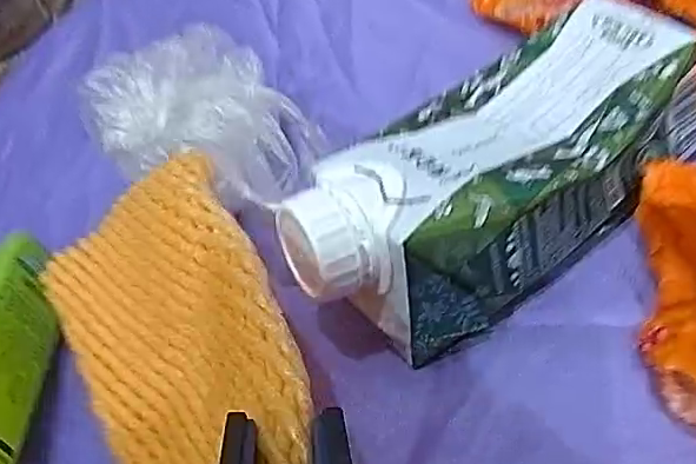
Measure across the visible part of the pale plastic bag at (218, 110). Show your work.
True span ≈ 5.7 cm
Endpoints: (139, 177), (262, 74)
Span in pixels = √((262 - 139)² + (177 - 74)²) = 160 px
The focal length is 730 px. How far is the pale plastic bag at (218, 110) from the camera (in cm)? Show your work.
Depth = focal length × true span / span in pixels = 730 × 5.7 / 160 = 26.0 cm
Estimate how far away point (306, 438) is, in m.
0.125
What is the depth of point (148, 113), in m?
0.248
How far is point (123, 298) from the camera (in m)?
0.180
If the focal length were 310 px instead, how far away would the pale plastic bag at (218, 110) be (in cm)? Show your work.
Depth = focal length × true span / span in pixels = 310 × 5.7 / 160 = 11.0 cm
